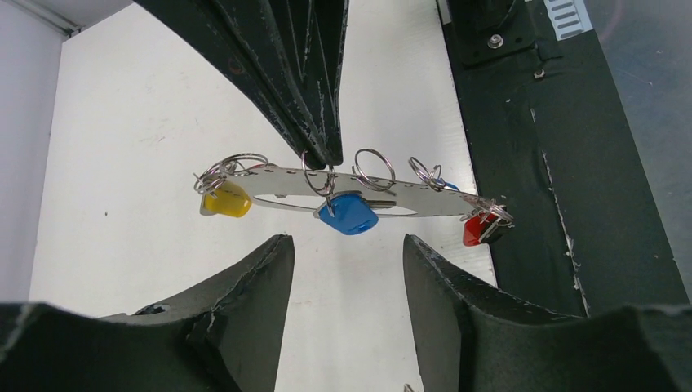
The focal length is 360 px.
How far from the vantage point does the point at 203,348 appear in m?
0.062

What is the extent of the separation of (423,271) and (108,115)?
0.636 meters

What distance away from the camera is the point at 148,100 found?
539mm

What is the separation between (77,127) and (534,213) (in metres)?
0.702

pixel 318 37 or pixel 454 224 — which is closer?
pixel 318 37

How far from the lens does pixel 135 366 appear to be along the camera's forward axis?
0.048m

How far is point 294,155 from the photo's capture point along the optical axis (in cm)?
42.1

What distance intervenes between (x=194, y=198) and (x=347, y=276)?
0.242 meters

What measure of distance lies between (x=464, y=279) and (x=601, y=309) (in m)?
0.256

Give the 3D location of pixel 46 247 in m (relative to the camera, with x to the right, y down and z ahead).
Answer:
(-0.496, 0.077, 0.570)

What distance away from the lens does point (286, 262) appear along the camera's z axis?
13.5cm

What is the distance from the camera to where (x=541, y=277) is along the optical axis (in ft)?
0.980

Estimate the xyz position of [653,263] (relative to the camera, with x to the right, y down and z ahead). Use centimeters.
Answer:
(23.4, 4.9, 27.0)

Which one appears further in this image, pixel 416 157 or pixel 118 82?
pixel 118 82

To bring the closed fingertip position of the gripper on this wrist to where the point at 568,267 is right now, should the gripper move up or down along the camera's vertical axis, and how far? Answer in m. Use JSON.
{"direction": "down", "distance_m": 0.038}

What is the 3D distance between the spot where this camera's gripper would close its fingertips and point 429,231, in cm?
20.9

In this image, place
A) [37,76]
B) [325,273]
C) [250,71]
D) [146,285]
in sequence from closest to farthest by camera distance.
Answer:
1. [250,71]
2. [325,273]
3. [146,285]
4. [37,76]

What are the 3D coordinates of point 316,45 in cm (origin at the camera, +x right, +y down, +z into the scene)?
(-1.4, -6.2, 14.2)

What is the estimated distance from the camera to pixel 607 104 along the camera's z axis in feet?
0.995

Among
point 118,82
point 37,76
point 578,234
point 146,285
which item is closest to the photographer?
point 578,234

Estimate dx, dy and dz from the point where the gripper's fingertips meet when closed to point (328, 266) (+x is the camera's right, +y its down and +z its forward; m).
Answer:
(-0.022, 0.053, 0.229)

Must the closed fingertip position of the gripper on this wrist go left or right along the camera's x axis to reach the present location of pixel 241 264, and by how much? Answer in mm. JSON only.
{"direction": "left", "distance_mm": 32}

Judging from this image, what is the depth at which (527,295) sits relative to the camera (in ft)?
0.985

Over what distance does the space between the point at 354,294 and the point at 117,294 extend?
35.8 centimetres

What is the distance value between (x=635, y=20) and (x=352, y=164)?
0.941 ft

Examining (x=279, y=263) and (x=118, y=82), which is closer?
(x=279, y=263)

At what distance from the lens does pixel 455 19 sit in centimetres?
36.7
